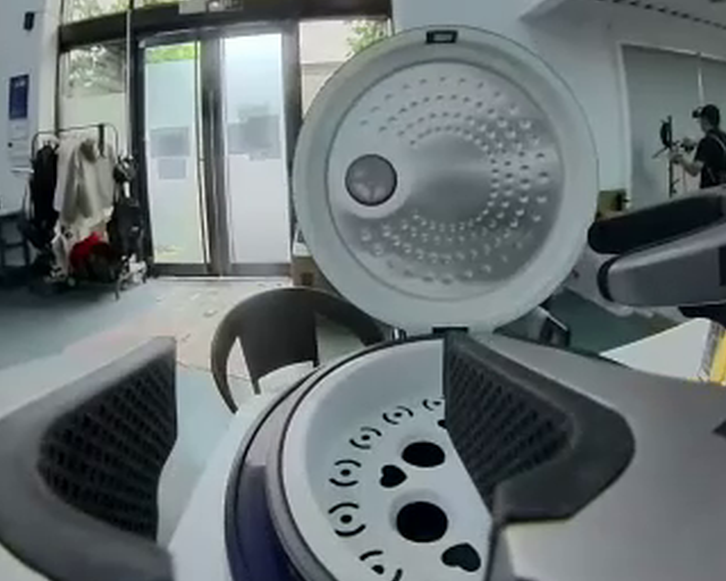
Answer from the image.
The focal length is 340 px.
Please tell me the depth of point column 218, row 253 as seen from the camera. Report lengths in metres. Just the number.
3.48
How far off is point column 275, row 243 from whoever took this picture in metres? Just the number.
3.52
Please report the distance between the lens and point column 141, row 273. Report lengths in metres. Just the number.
3.35
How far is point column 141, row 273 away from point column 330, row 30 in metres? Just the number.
3.31
